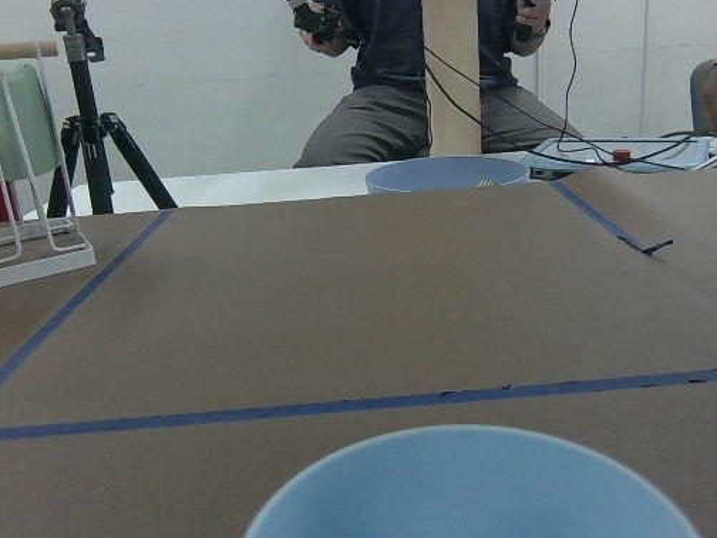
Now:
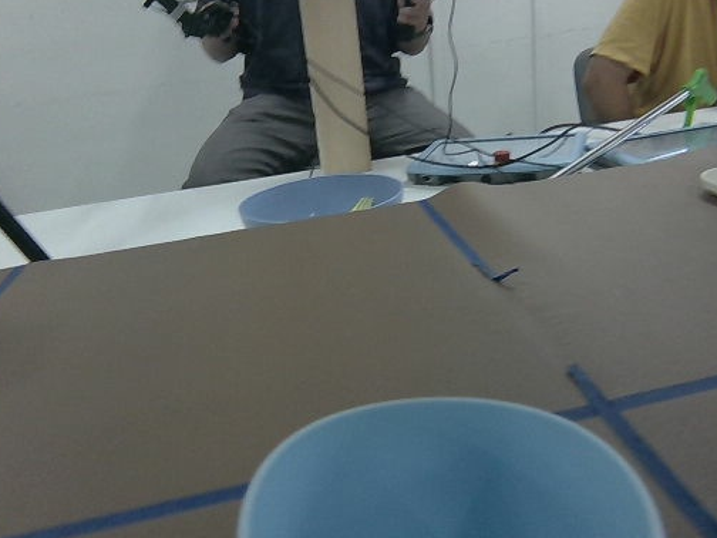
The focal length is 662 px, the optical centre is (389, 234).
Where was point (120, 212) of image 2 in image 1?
[237, 184]
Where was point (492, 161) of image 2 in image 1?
[611, 159]
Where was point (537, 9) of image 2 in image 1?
[651, 21]
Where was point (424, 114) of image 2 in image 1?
[534, 114]
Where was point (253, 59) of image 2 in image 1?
[367, 52]
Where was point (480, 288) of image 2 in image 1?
[629, 257]
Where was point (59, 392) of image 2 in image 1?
[224, 310]
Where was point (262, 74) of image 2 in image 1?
[374, 66]
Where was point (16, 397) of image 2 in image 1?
[185, 311]
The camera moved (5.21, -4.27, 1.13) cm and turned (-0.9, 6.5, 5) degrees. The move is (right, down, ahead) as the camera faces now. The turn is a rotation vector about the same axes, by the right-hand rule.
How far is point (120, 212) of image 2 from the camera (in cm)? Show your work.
In image 1: (237, 184)
Lens distortion: small
Corrected for the turn = (237, 184) rotated by (0.9, -6.5, -5) degrees = (151, 189)
Parallax in x = 151 - 120 = 31 px
Pixels from centre = 151 - 389 = -238 px
Depth = (focal length * move right - pixels from centre * move ahead) / parallax = (662 * 5.21 - (-238) * 1.13) / 31 = (3449.02 - (-268.94)) / 31 = 3717.96 / 31 = 119.9 cm
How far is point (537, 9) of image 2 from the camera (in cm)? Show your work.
In image 1: (651, 21)
Lens distortion: small
Corrected for the turn = (651, 21) rotated by (0.9, -6.5, -5) degrees = (550, -1)
Parallax in x = 550 - 537 = 13 px
Pixels from centre = 550 - 389 = 161 px
Depth = (focal length * move right - pixels from centre * move ahead) / parallax = (662 * 5.21 - 161 * 1.13) / 13 = (3449.02 - 181.93) / 13 = 3267.09 / 13 = 251.3 cm
